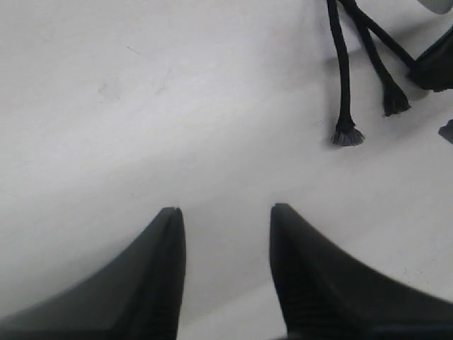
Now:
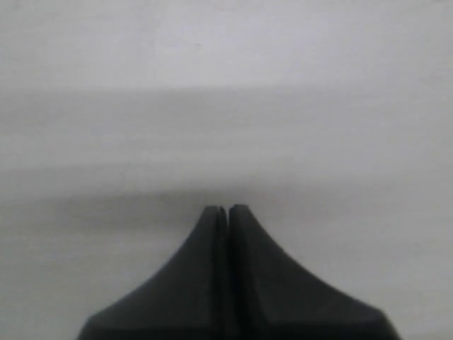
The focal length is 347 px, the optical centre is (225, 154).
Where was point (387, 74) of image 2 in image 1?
[143, 169]
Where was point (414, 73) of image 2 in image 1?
[169, 159]
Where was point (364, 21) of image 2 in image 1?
[97, 132]
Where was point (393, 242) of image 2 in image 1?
[227, 324]
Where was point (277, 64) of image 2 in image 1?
[23, 202]
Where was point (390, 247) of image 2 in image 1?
[226, 330]
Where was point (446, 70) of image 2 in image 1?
[199, 145]
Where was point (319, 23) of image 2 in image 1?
[52, 149]
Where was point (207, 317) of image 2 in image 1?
on the gripper
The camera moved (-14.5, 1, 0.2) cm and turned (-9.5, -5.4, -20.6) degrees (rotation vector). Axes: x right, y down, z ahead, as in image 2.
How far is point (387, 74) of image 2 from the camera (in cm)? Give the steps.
In image 1: (143, 169)
Lens distortion: small
Without the rotation = (143, 169) rotated by (9.5, 5.4, 20.6) degrees = (186, 89)
Disparity in x = 186 - 387 = -201 px
Pixels from centre = 186 - 225 = -39 px
Depth = (focal length · move right - pixels from centre · move ahead) / disparity = (347 · (-14.5) - (-39) · 0.2) / (-201) = (-5031.5 - (-7.8)) / (-201) = -5023.7 / (-201) = 25.0 cm
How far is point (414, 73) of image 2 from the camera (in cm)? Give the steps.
In image 1: (169, 159)
Lens distortion: small
Without the rotation = (169, 159) rotated by (9.5, 5.4, 20.6) degrees = (213, 88)
Disparity in x = 213 - 414 = -201 px
Pixels from centre = 213 - 225 = -12 px
Depth = (focal length · move right - pixels from centre · move ahead) / disparity = (347 · (-14.5) - (-12) · 0.2) / (-201) = (-5031.5 - (-2.4)) / (-201) = -5029.1 / (-201) = 25.0 cm
